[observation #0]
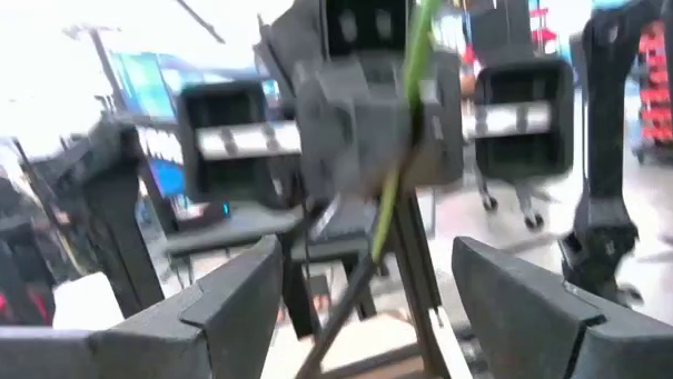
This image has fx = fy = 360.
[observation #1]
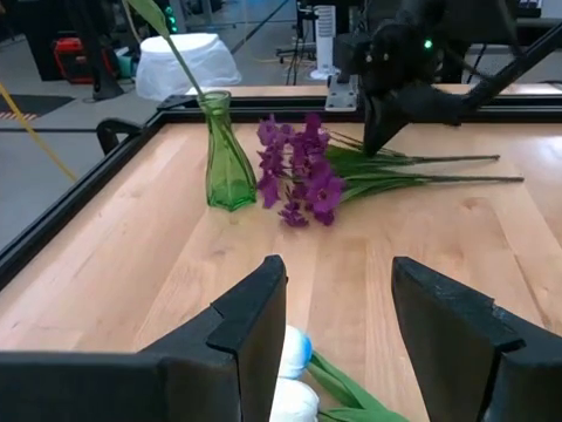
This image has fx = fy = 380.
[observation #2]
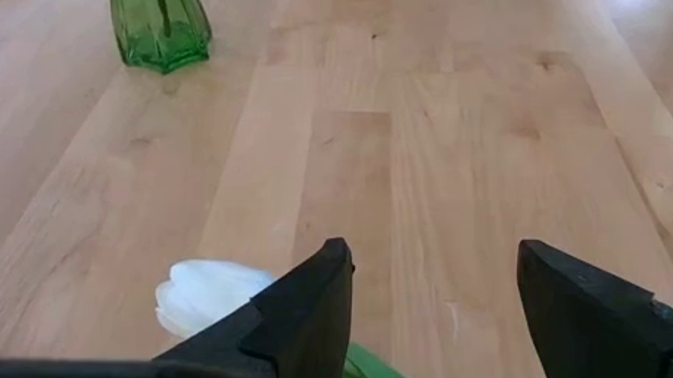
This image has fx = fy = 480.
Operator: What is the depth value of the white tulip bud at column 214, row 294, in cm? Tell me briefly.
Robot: Roughly 16.4 centimetres.
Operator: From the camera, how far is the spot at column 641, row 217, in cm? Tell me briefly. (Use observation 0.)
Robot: It's roughly 233.5 centimetres from the lens.
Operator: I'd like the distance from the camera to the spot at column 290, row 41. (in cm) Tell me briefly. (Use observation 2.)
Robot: Approximately 37.1 centimetres.
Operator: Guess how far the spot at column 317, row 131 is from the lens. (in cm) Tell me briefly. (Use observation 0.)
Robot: 15.6 centimetres, roughly.
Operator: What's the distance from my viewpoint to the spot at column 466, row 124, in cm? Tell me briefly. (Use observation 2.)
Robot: 29.7 centimetres or so.
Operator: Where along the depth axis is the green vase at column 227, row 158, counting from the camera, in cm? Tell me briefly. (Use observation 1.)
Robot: Its depth is about 43.4 centimetres.
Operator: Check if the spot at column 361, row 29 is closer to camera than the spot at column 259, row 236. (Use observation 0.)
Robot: Yes.
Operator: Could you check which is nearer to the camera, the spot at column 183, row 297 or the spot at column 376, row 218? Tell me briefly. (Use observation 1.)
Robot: I'd say the spot at column 183, row 297.
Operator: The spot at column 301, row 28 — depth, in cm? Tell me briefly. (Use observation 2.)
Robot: I'd estimate 38.3 centimetres.
